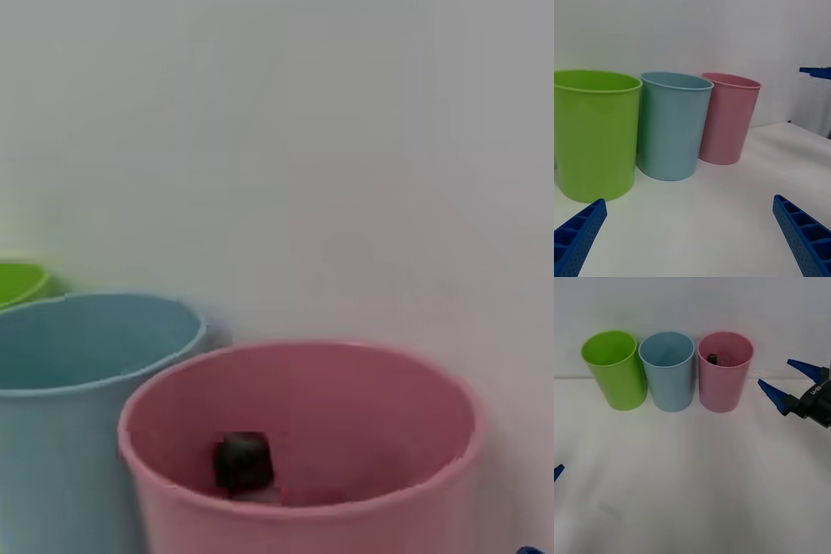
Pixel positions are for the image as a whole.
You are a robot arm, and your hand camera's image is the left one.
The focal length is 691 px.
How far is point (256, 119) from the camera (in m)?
0.397
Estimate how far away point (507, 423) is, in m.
0.359
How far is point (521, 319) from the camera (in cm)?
33.6
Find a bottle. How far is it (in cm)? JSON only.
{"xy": [242, 463], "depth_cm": 39.8}
